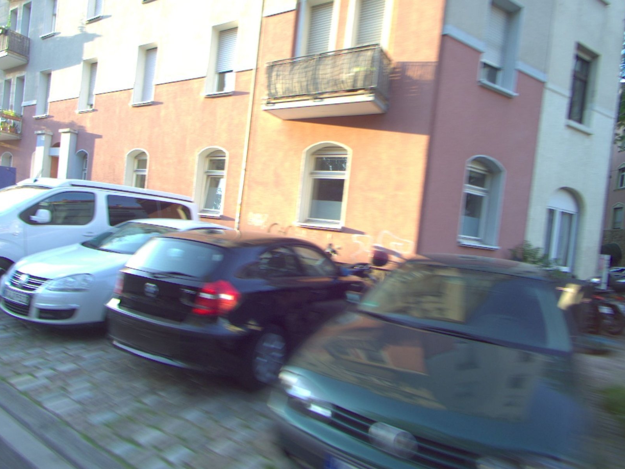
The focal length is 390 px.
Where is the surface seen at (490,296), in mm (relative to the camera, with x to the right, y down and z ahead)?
(1307, 438, 2851)

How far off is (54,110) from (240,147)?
11125 millimetres

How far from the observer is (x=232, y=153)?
36.6ft

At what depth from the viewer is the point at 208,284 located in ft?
10.5

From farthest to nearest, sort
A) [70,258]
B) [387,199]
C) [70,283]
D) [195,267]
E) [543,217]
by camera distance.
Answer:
[543,217] → [387,199] → [70,258] → [70,283] → [195,267]

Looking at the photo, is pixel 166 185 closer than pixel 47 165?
Yes

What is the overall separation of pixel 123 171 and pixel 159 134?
220cm

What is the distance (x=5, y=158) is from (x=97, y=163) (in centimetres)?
876

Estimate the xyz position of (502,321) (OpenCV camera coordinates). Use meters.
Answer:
(1.31, 0.58, 2.67)

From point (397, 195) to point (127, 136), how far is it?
10326 millimetres

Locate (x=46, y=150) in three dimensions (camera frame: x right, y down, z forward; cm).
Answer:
(-1150, -351, 1650)

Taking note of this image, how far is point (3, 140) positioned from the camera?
18.5 metres

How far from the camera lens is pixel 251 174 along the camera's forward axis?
1051 centimetres

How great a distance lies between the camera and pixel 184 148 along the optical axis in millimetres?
12227

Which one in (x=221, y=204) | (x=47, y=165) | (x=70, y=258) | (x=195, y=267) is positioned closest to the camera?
(x=195, y=267)

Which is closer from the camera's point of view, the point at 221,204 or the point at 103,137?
the point at 221,204

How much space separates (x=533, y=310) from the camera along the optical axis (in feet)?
9.11

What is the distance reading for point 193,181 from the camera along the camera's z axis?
39.1ft

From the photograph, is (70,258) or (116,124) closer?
(70,258)

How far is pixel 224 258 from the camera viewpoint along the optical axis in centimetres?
331

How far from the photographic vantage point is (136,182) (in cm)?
1424

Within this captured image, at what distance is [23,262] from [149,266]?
2.52 m

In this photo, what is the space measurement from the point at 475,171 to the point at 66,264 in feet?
28.4
